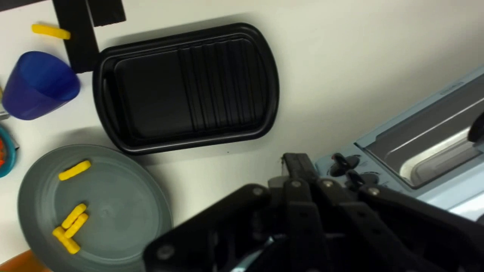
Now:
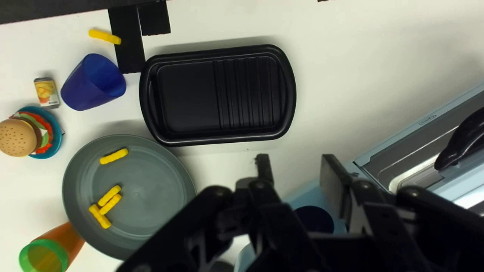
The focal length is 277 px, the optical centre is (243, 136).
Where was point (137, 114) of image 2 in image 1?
[96, 120]
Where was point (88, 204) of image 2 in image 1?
[52, 227]
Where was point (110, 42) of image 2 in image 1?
[58, 38]
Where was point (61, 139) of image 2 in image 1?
[15, 154]
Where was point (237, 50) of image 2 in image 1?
[203, 34]
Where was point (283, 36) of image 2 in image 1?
[258, 14]
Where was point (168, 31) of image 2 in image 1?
[123, 18]
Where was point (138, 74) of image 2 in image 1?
[92, 72]
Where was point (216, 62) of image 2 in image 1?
[181, 51]
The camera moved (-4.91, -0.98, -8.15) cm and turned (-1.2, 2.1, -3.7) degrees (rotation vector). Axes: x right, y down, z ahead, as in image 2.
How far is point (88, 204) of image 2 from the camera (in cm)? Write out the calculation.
Same point in image 1: (52, 227)
Lens distortion: small
With the camera's turn undone = (52, 227) rotated by (1.2, -2.1, 3.7) degrees = (32, 210)
Shift in x = 32 − 88 = -56 px
Pixels from centre = 32 − 243 = -211 px
Depth = (focal length × move right − pixels from centre × move ahead) / shift = (277 × (-4.91) − (-211) × (-8.15)) / (-56) = (-1360.07 − 1719.65) / (-56) = -3079.72 / (-56) = 55.0 cm
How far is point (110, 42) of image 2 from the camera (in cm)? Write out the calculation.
Same point in image 1: (58, 38)
Lens distortion: small
With the camera's turn undone = (58, 38) rotated by (1.2, -2.1, 3.7) degrees = (49, 16)
Shift in x = 49 − 110 = -61 px
Pixels from centre = 49 − 243 = -194 px
Depth = (focal length × move right − pixels from centre × move ahead) / shift = (277 × (-4.91) − (-194) × (-8.15)) / (-61) = (-1360.07 − 1581.1) / (-61) = -2941.17 / (-61) = 48.2 cm
